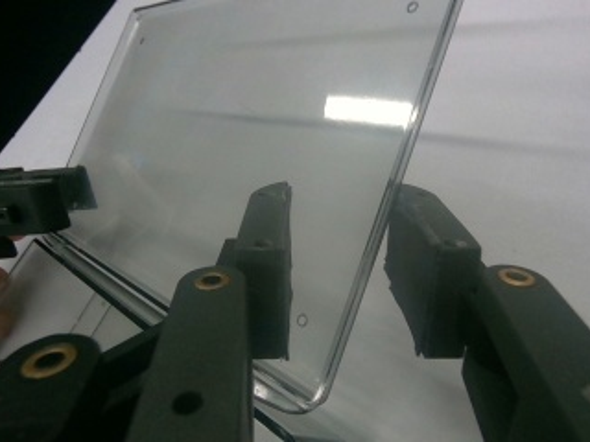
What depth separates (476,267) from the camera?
0.227ft

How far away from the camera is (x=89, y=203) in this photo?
214 mm

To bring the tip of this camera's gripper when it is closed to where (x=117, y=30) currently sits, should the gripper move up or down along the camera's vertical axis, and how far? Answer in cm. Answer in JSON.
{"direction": "up", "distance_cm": 21.7}

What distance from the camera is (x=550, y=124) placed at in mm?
139

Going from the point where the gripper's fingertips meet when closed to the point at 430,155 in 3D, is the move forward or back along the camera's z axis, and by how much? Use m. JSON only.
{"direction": "forward", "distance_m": 0.047}

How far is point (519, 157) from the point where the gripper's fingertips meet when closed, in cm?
7.9

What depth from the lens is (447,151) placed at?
6.13 inches

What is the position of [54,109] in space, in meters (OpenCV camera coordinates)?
(-0.248, -0.115, 0.421)

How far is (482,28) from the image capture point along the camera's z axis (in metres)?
0.174

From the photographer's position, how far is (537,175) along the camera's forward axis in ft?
0.438

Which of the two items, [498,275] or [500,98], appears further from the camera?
[500,98]

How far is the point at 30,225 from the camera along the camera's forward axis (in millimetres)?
185

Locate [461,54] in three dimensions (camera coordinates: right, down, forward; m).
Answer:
(0.074, -0.074, 0.174)

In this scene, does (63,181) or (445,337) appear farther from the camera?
(63,181)

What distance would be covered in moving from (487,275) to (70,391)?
64 mm

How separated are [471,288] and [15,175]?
233 millimetres

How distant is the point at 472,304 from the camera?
0.067m

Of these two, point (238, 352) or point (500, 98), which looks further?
point (500, 98)

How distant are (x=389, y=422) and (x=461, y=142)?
0.105 meters

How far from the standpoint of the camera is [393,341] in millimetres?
132

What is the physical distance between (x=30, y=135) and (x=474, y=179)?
17.40 inches

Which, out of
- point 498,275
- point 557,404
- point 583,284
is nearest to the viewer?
point 557,404

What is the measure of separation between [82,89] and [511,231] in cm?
42.2

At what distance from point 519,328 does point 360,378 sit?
86 millimetres

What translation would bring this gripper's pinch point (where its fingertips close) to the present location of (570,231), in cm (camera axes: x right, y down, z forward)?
(7.2, -0.5, 0.8)

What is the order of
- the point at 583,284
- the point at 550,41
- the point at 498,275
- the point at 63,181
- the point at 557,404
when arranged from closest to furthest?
the point at 557,404 → the point at 498,275 → the point at 583,284 → the point at 550,41 → the point at 63,181

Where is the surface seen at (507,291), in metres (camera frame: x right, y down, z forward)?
(0.035, 0.012, 0.064)
